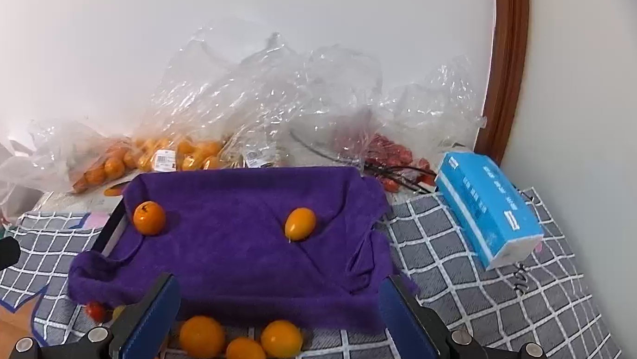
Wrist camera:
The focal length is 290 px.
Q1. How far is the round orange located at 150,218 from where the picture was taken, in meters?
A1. 0.325m

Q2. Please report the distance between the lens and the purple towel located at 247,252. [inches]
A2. 12.4in

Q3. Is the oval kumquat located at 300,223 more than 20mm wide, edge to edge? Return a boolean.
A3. true

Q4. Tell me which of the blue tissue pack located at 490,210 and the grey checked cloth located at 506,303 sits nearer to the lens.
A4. the grey checked cloth

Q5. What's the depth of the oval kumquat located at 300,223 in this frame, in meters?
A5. 0.312m

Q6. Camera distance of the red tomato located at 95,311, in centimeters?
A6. 23.8cm

